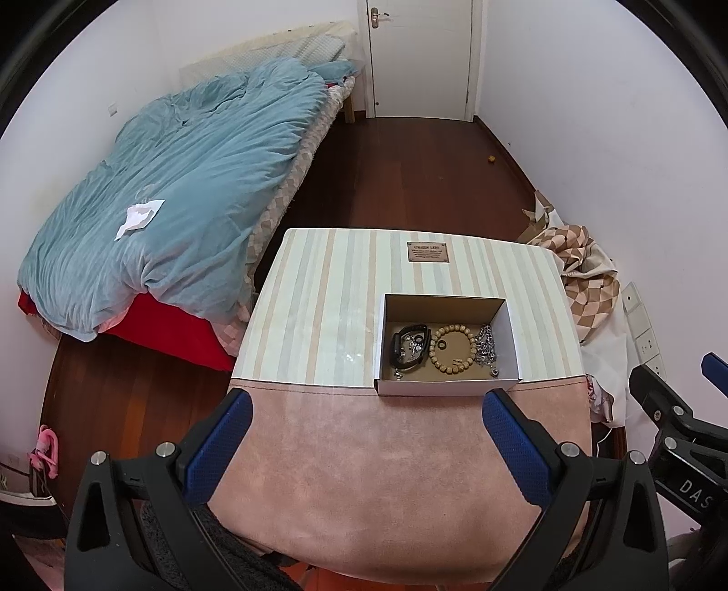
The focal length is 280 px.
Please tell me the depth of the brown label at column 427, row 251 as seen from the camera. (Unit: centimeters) About 50.2 cm from the camera.
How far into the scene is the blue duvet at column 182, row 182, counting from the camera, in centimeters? About 43.8 cm.
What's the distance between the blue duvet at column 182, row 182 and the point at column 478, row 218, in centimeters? About 121.7 cm.
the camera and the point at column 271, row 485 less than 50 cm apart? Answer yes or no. Yes.
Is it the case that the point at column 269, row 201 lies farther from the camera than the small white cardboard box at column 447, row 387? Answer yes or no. Yes.
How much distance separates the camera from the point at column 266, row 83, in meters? Estimated at 1.083 m.
